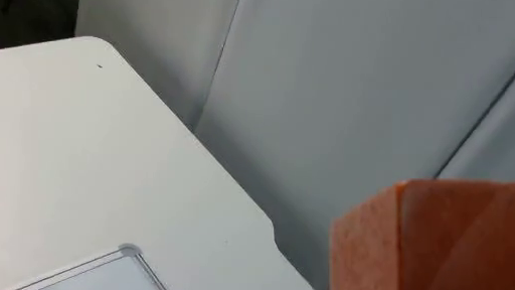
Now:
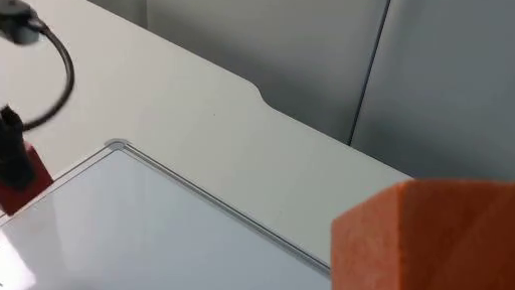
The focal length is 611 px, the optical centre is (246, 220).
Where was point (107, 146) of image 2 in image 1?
[120, 249]
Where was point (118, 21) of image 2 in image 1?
[172, 119]
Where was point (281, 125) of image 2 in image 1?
[282, 274]
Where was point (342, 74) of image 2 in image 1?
hidden
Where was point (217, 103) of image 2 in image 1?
[233, 232]
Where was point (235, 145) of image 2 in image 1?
[235, 282]
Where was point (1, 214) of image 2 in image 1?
out of view
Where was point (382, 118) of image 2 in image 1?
out of view
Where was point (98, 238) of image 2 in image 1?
out of view
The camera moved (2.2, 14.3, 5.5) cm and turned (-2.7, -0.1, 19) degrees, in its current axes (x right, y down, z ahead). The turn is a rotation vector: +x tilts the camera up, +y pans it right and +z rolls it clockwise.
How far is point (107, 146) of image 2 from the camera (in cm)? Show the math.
Same point in image 1: (120, 249)
Lens distortion: small
Corrected for the turn = (120, 249) rotated by (2.7, 0.1, -19) degrees = (133, 260)
Parallax in y = 260 - 146 = 114 px
Pixels from centre = 260 - 220 = 40 px
Depth = (focal length × move down - pixels from centre × move ahead) / parallax = (611 × 14.3 - 40 × 5.5) / 114 = (8737.3 - 220) / 114 = 8517.3 / 114 = 74.7 cm
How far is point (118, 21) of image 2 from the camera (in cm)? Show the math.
Same point in image 1: (172, 119)
Lens distortion: small
Corrected for the turn = (172, 119) rotated by (2.7, 0.1, -19) degrees = (139, 120)
Parallax in y = 120 - 21 = 99 px
Pixels from centre = 120 - 220 = -100 px
Depth = (focal length × move down - pixels from centre × move ahead) / parallax = (611 × 14.3 - (-100) × 5.5) / 99 = (8737.3 - (-550)) / 99 = 9287.3 / 99 = 93.8 cm
